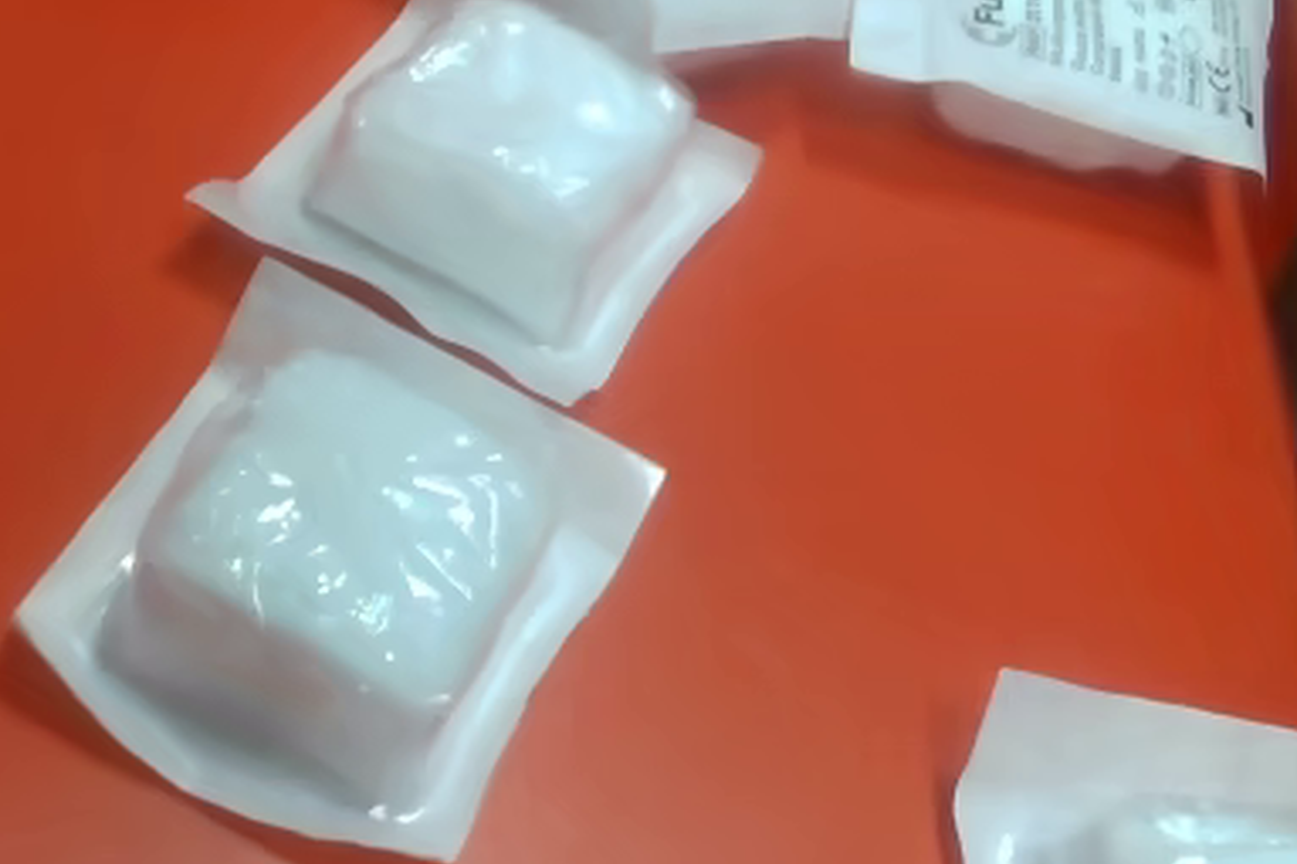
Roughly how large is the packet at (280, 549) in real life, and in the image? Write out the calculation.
Actual span ≈ 6.8 cm
Edge pixels: (134, 467), (529, 690)
Span in the image = √((529 − 134)² + (690 − 467)²) = 454 px
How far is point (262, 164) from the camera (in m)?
0.355
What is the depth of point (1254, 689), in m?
0.337
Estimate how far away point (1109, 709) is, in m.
0.315
